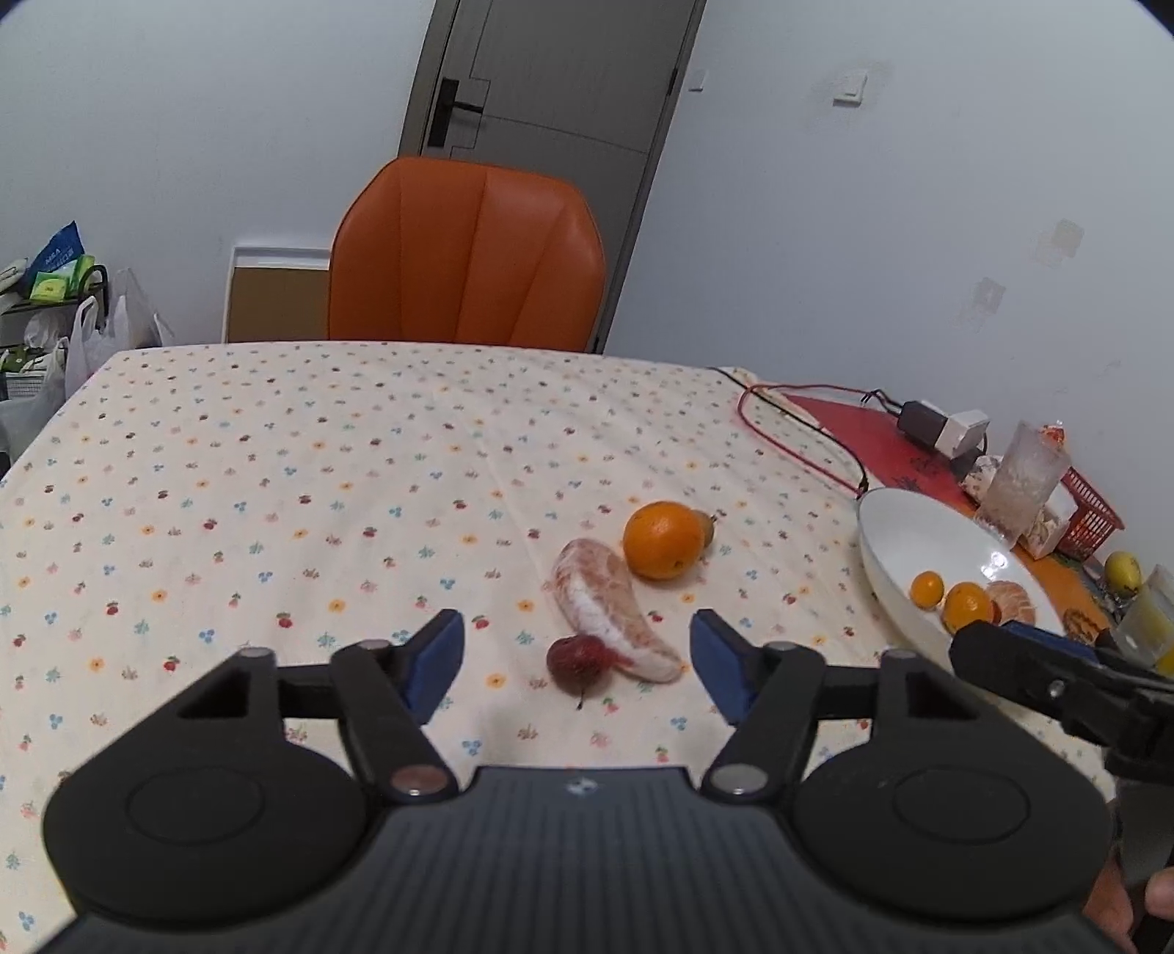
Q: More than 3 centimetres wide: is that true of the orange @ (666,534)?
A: yes
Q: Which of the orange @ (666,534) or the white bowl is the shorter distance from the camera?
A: the orange
